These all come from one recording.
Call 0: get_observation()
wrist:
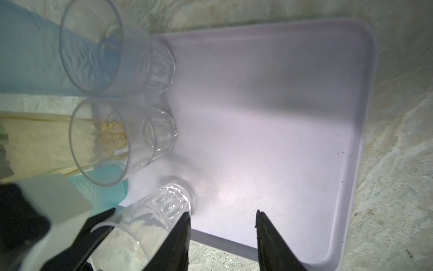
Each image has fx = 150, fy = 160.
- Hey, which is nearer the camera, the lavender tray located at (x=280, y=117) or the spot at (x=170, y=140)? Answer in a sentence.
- I'd say the lavender tray located at (x=280, y=117).
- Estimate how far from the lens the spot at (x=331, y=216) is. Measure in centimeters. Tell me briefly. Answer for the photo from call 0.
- Roughly 17.6 centimeters.
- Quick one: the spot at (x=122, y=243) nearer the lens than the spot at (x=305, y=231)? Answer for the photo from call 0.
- no
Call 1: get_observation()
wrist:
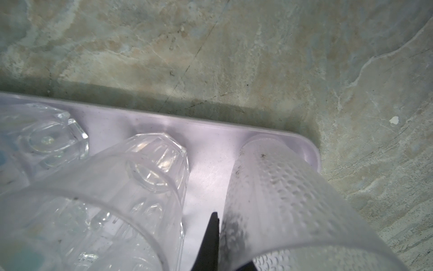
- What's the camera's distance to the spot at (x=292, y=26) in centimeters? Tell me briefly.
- Around 11.9 centimeters.
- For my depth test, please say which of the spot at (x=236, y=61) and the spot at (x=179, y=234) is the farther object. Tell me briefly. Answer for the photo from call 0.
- Looks like the spot at (x=236, y=61).
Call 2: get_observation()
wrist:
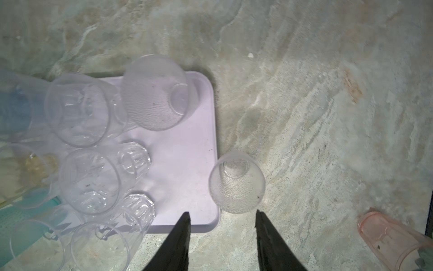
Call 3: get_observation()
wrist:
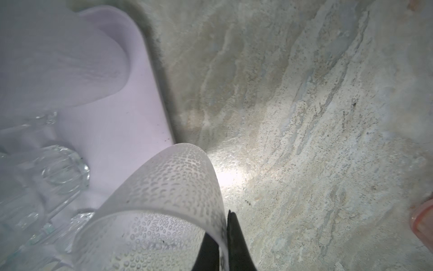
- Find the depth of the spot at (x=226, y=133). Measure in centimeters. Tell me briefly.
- Around 16.8 centimeters.
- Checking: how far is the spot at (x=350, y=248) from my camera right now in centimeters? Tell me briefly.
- Somewhere near 19.4 centimeters.
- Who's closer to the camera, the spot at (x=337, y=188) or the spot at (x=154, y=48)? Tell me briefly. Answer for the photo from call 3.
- The spot at (x=154, y=48), by the look of it.
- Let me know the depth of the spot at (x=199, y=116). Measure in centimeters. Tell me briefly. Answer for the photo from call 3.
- Close to 16.5 centimeters.
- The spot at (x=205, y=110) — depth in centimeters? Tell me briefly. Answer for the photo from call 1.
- 14.0 centimeters from the camera.
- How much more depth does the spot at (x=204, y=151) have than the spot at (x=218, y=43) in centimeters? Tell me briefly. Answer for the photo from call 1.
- by 2.6 centimeters
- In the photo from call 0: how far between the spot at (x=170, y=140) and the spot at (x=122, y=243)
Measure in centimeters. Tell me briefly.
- ~23.6 centimeters
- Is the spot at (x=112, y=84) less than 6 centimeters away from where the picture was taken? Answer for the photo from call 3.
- no
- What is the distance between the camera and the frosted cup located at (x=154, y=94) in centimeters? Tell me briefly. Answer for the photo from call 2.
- Roughly 16.6 centimeters.
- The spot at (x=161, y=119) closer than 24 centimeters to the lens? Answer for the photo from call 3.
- yes
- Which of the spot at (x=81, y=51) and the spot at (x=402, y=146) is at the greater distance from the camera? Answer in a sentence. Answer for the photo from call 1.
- The spot at (x=402, y=146) is the more distant one.
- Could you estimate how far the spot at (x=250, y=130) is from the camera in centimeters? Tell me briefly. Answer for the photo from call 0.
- Close to 19.3 centimeters.
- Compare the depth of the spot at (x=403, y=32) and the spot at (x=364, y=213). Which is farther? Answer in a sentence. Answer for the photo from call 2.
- It's the spot at (x=364, y=213).
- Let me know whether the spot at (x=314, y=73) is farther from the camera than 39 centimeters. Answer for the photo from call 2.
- no
